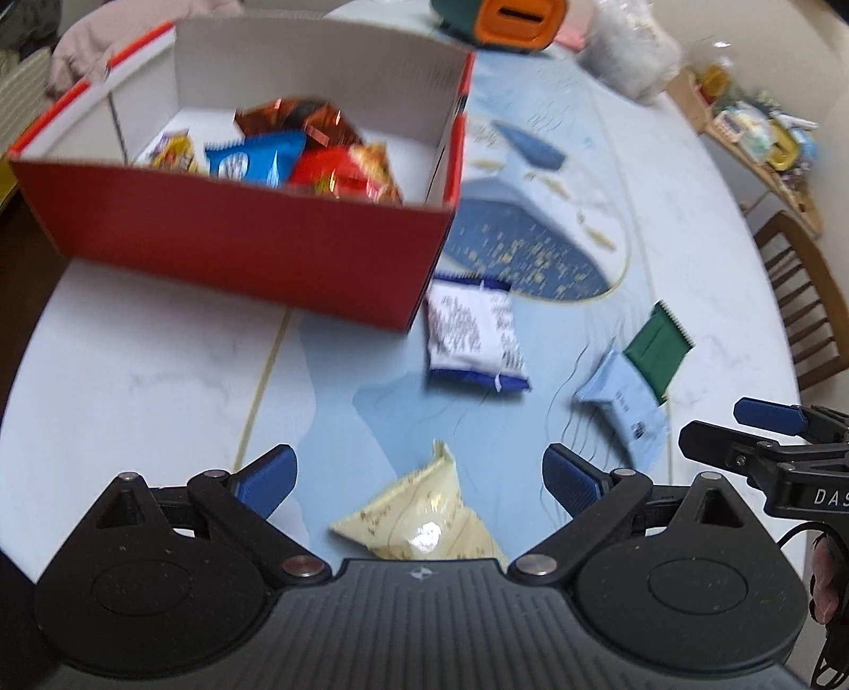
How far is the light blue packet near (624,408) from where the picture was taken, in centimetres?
About 23.3 cm
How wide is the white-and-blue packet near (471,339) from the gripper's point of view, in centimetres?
About 5.5 cm
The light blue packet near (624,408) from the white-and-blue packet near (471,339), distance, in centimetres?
About 11.2 cm
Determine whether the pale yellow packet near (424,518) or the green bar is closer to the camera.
The pale yellow packet
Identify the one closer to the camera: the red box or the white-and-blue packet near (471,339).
The red box
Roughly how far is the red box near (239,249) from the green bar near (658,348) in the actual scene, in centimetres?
About 29.8 cm
